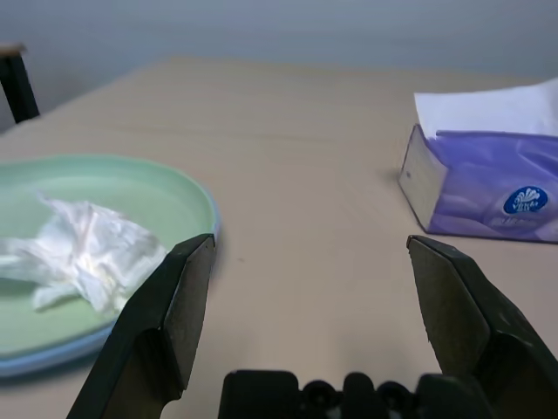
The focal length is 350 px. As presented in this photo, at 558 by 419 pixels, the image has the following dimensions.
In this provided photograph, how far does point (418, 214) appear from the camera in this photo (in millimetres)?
272

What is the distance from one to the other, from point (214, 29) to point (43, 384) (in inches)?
51.05

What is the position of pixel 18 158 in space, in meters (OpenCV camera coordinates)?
(-0.265, -0.053, 0.345)

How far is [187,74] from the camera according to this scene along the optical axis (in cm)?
75.0

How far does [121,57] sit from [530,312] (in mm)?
1458

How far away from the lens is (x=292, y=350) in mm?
167

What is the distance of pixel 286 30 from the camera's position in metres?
1.208

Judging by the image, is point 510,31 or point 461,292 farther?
point 510,31

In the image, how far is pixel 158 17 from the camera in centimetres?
120.2

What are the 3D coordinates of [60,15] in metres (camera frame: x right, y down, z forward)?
(-0.782, -0.700, 1.216)

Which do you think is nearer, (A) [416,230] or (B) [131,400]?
(B) [131,400]

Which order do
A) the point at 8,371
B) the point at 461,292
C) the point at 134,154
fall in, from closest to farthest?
the point at 461,292
the point at 8,371
the point at 134,154

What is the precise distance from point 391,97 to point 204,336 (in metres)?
0.594

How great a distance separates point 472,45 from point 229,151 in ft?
4.032

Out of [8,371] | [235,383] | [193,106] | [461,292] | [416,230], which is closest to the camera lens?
[235,383]

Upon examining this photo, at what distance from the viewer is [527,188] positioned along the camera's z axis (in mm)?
232

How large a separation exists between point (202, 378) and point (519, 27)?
1.511 m

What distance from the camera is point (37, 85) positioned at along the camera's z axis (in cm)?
134.9

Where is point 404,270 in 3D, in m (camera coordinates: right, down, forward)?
(0.081, 0.038, 0.222)

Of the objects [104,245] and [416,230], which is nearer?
[104,245]

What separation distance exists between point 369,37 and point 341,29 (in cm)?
10.5

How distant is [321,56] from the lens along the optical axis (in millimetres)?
1248

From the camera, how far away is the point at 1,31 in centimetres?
125.5
